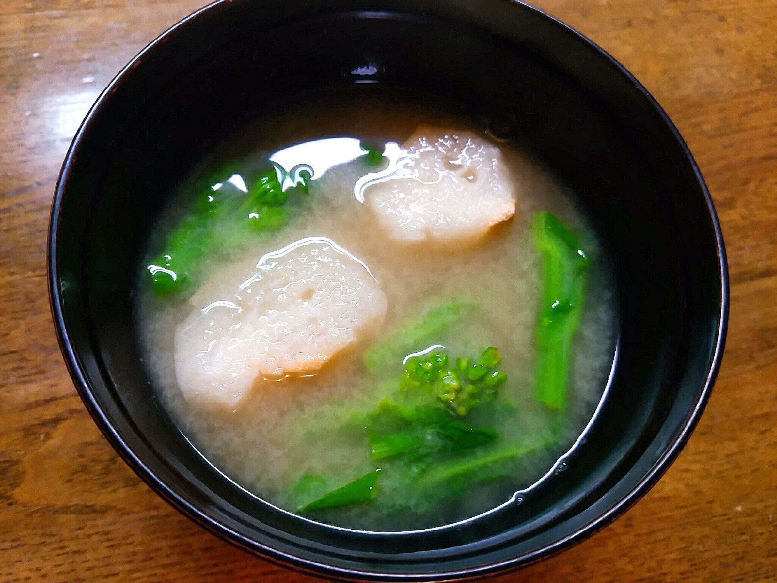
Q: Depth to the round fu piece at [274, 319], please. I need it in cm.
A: 14.5
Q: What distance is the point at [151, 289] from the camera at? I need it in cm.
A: 14.8
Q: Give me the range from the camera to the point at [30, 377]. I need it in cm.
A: 14.0
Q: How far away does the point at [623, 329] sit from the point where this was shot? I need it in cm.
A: 15.2
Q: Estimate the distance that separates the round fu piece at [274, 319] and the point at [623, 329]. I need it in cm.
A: 5.9
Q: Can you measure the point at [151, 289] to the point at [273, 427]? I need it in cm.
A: 3.1
